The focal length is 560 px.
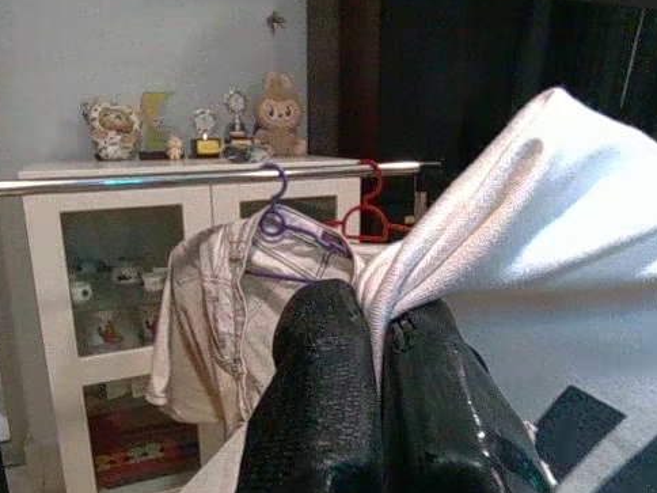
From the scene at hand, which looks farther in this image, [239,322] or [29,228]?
[29,228]

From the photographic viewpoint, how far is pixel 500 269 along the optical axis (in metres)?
0.092

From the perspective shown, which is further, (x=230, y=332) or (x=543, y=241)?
(x=230, y=332)

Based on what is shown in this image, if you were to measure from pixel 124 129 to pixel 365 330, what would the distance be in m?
1.425

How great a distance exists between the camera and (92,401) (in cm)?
110.2

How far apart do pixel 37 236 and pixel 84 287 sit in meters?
0.138

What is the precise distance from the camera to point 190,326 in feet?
2.817

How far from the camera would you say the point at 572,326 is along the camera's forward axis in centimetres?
11.4

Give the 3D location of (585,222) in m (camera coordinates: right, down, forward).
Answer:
(0.047, -0.004, 0.101)

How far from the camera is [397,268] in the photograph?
3.29 inches

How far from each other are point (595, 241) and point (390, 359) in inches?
2.14

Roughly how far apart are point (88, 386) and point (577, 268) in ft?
3.739

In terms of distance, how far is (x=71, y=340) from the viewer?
101.6cm

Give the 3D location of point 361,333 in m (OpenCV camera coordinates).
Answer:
(0.005, 0.012, 0.073)

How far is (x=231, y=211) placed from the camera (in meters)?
1.108

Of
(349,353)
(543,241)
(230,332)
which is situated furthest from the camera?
(230,332)

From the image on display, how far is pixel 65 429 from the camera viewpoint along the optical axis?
1035 millimetres
